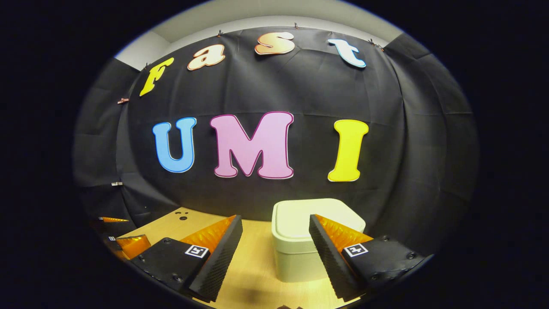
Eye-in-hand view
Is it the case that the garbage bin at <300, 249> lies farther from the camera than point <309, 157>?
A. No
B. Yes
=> A.
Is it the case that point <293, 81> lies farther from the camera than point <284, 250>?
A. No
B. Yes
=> B.
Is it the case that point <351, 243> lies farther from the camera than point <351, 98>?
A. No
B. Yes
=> A.
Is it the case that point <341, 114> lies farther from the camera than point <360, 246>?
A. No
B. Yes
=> B.
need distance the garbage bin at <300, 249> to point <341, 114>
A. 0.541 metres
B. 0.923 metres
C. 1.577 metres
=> A.
